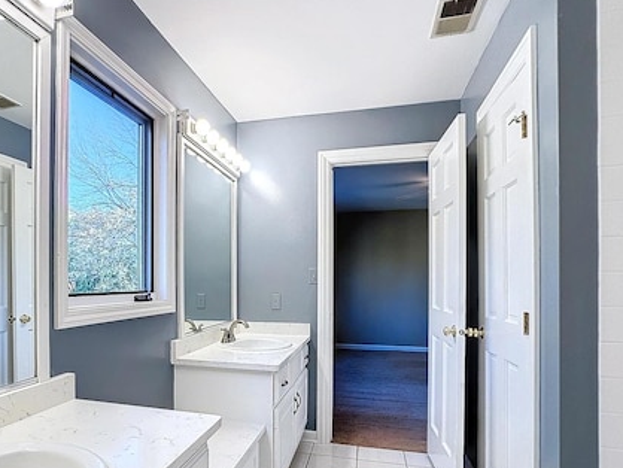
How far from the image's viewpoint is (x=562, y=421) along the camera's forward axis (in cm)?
134

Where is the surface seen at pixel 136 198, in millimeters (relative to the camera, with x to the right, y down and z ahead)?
(-844, -161, 1807)

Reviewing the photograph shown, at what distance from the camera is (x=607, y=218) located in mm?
1399

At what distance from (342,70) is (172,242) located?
4.57ft

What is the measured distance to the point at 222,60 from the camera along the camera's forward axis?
224cm

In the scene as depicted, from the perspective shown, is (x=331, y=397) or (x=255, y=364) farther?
(x=331, y=397)

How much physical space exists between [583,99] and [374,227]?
534 cm

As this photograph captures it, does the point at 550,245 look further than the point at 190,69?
No

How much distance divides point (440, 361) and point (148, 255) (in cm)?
179

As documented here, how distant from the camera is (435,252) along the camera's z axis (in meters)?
2.64

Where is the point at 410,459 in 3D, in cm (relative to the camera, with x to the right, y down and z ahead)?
(62, 148, 255)

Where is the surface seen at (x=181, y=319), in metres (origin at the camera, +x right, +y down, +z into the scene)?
(-0.70, 0.46, 1.98)

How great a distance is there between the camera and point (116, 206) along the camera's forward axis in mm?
1634

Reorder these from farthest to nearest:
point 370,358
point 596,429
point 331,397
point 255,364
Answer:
point 370,358, point 331,397, point 255,364, point 596,429

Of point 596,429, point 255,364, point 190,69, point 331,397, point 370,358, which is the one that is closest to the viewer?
point 596,429

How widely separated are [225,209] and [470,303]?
65.3 inches

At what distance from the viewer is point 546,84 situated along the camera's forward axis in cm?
155

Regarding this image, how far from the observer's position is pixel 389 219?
6771mm

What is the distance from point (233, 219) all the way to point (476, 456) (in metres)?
2.12

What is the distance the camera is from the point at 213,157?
249cm

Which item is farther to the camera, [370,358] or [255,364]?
[370,358]

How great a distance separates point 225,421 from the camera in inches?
70.2

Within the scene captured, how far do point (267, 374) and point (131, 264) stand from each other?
0.82 meters
